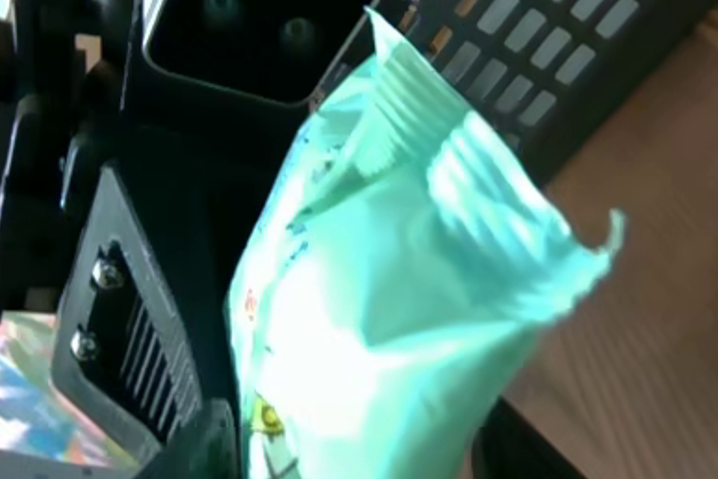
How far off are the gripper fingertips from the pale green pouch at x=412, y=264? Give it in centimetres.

approx 3.6 centimetres

